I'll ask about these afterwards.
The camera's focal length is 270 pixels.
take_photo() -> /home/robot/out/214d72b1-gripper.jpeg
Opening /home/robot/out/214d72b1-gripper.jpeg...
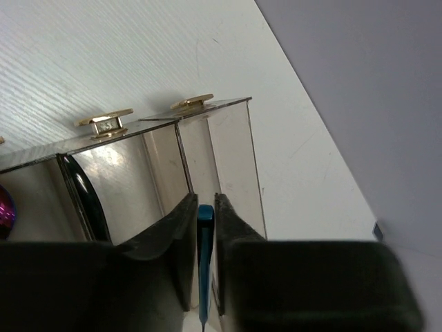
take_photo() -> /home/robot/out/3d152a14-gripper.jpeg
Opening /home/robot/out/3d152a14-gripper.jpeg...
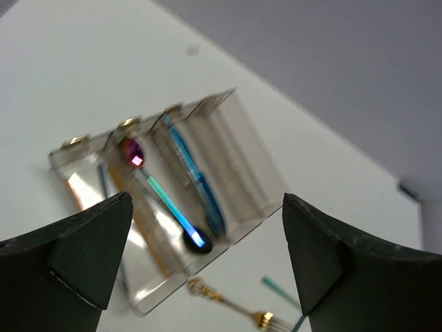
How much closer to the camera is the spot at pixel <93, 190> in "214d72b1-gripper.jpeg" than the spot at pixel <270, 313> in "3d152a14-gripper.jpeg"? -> 0.260 metres
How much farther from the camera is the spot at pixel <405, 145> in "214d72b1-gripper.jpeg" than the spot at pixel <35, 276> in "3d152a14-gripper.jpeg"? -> 0.350 metres
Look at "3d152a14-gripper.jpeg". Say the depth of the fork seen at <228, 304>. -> 0.442 metres
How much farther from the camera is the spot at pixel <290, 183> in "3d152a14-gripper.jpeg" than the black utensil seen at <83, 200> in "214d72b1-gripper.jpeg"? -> 0.381 metres
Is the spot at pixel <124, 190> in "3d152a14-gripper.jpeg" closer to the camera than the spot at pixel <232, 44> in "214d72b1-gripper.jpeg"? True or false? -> false
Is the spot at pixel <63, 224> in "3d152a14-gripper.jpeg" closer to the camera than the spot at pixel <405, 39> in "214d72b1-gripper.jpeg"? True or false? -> true
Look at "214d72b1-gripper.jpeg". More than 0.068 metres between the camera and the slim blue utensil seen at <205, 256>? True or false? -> true
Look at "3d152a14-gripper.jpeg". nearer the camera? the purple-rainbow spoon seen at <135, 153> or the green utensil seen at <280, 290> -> the purple-rainbow spoon
